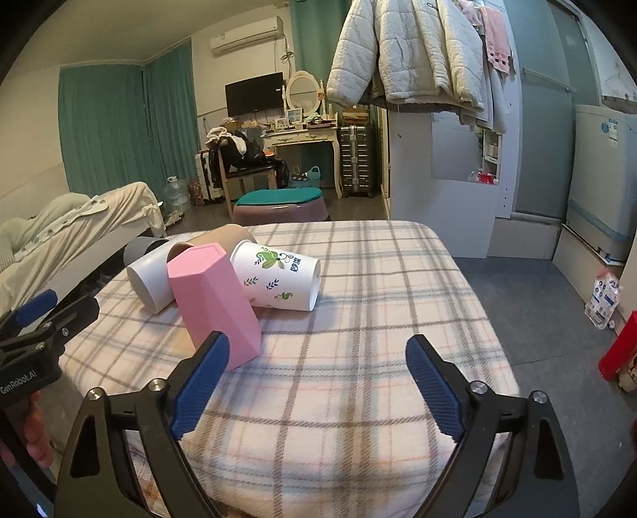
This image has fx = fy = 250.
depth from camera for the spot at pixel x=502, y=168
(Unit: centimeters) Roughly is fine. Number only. 94
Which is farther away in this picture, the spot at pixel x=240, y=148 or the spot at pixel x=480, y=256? spot at pixel x=240, y=148
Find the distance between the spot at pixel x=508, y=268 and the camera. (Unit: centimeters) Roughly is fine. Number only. 110
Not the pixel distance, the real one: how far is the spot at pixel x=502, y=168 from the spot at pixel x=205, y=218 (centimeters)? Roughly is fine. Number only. 249
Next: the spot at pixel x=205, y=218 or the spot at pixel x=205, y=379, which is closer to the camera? spot at pixel x=205, y=379
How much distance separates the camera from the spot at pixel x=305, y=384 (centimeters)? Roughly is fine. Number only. 18
